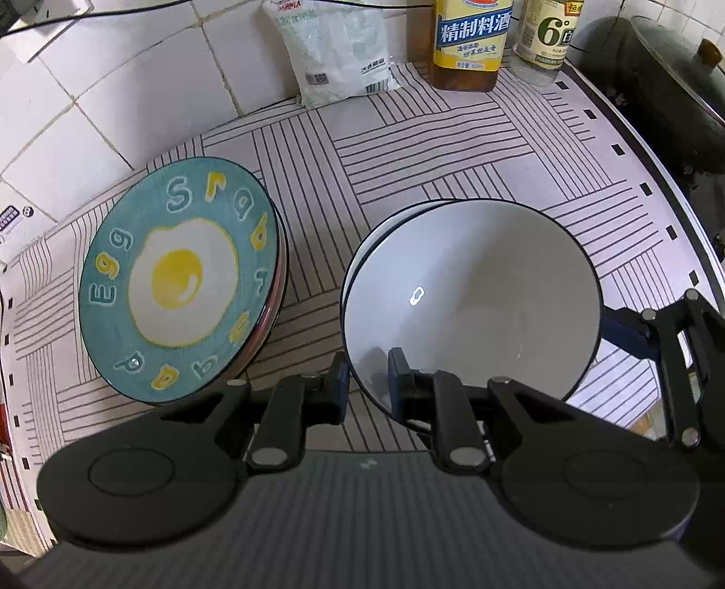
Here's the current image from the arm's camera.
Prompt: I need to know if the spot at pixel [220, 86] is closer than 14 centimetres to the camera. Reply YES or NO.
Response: NO

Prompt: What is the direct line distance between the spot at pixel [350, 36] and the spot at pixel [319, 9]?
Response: 38 millimetres

